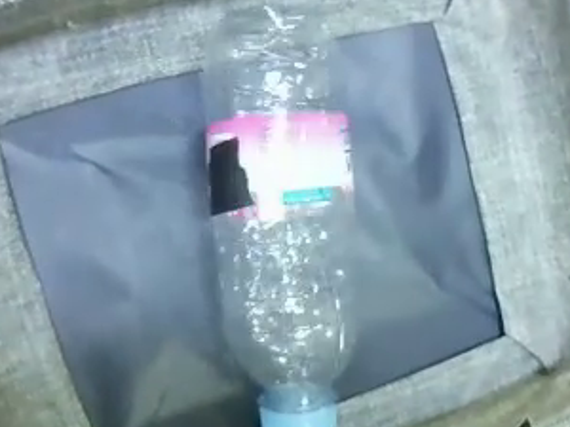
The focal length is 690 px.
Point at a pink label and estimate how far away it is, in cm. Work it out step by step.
Pixel: (295, 162)
Edges: (276, 117), (284, 215)
Span in pixels = sqrt((284 - 276)**2 + (215 - 117)**2) = 98 px
Physical span ~ 3.6 cm
Distance from the camera = focal length * physical span / span in pixels = 690 * 3.6 / 98 = 25.3 cm
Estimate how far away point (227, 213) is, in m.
0.251
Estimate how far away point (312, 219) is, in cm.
25.7
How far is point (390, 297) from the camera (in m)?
0.312
